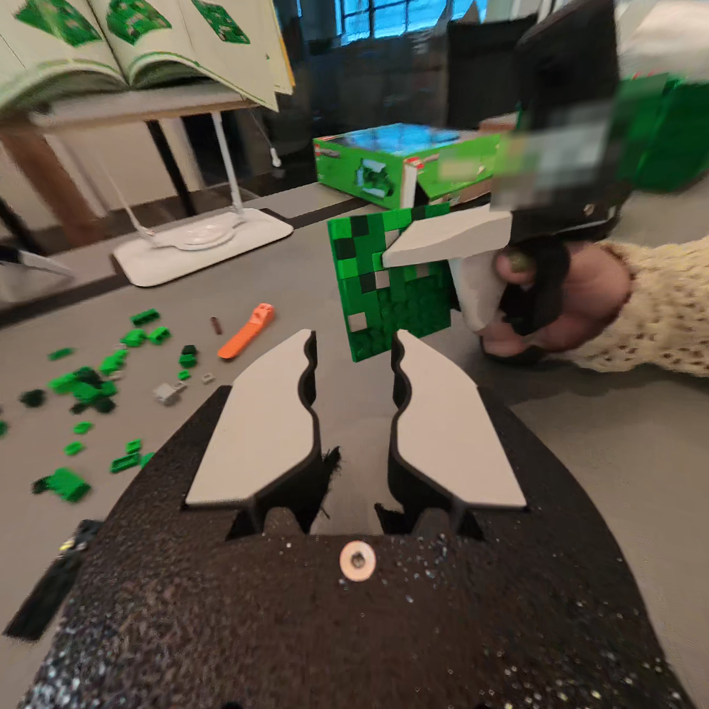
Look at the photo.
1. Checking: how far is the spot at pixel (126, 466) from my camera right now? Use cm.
19.0 centimeters
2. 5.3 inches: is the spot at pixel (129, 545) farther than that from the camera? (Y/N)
N
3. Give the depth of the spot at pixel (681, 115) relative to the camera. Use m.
0.401 meters
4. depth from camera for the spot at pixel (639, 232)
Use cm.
37.4 centimeters
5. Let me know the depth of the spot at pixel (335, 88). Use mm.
3497 millimeters
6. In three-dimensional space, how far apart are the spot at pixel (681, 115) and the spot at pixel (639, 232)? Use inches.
7.4 inches
